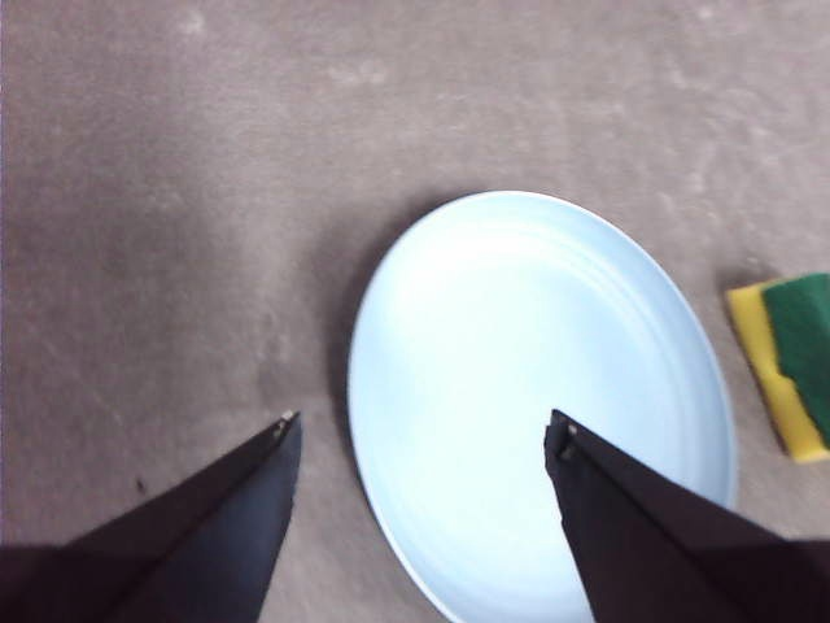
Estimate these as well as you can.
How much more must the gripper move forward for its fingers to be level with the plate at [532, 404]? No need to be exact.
Roughly 13 cm
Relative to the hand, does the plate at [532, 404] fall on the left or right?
Right
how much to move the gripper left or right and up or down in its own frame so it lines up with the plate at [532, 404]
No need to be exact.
Right 5 cm, down 7 cm
